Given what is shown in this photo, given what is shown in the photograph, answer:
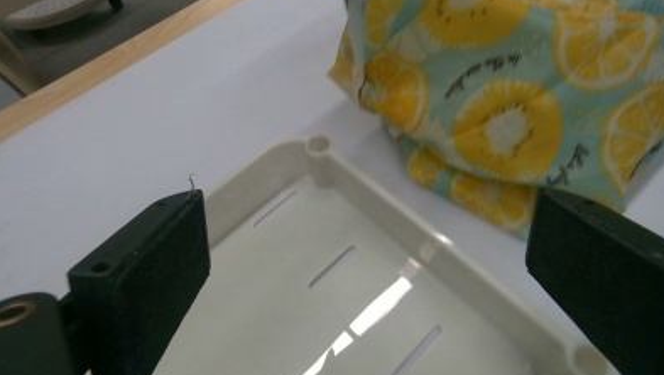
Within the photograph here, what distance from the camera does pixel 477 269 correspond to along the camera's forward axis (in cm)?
16.8

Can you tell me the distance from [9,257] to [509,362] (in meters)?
0.317

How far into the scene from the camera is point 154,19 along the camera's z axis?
1458mm

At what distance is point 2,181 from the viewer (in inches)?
11.27

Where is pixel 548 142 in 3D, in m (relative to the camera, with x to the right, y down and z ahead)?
(0.097, -0.020, 0.165)

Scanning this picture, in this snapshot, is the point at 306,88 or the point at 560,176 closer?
the point at 560,176

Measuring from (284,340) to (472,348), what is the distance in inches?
3.75

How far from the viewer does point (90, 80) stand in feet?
1.206

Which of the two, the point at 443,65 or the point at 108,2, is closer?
the point at 443,65

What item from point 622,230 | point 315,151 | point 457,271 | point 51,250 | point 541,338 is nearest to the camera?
point 622,230

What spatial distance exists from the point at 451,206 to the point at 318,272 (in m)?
0.090

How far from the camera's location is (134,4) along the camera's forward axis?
154.4 cm

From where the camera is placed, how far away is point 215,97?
30.7 cm

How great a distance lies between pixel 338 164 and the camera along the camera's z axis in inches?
8.26

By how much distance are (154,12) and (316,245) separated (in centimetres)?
164.0

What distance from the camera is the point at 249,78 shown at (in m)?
0.313

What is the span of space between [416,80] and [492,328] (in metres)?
0.130

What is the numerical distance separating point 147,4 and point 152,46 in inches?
56.30

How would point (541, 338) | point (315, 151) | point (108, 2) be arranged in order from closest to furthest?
point (541, 338)
point (315, 151)
point (108, 2)

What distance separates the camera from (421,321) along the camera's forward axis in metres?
0.191

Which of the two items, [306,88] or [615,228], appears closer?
[615,228]

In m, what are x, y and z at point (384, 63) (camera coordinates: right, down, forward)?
(0.026, -0.062, 0.181)

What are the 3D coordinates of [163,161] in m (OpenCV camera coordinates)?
(-0.129, -0.020, 0.276)
